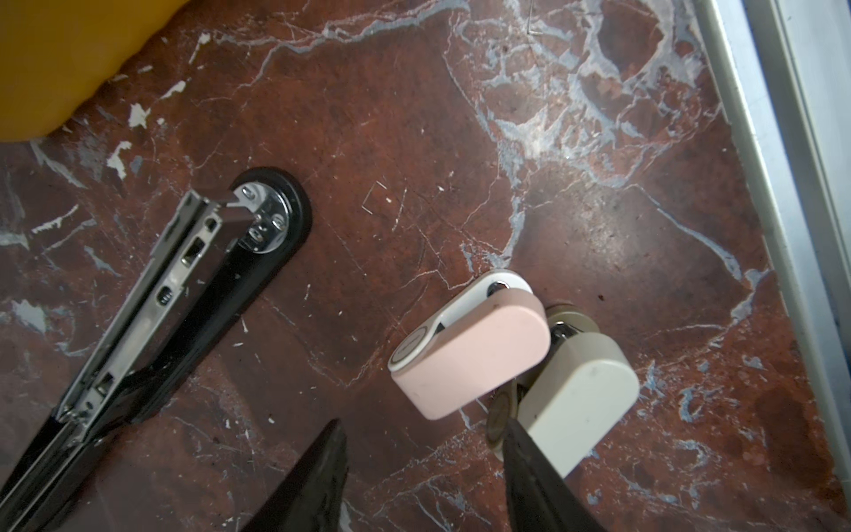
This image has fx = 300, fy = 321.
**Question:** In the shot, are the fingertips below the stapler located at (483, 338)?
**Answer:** Yes.

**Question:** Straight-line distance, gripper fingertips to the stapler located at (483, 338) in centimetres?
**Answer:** The fingertips are 3.5 centimeters from the stapler located at (483, 338).

